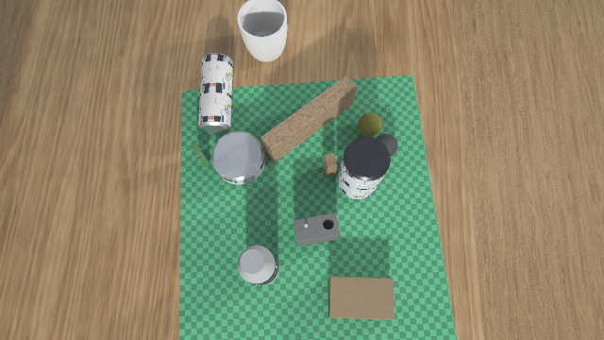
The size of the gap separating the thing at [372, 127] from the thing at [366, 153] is 4.3 cm.
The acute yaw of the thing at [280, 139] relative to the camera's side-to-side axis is 38 degrees.
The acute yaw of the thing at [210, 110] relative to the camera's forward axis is 0 degrees.
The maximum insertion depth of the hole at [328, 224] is 3.0 cm.
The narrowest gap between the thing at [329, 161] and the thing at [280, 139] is 5.4 cm.
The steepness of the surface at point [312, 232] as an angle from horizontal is 1 degree.
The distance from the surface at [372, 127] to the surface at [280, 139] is 15.6 cm.
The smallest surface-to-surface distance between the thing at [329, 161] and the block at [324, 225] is 7.3 cm.
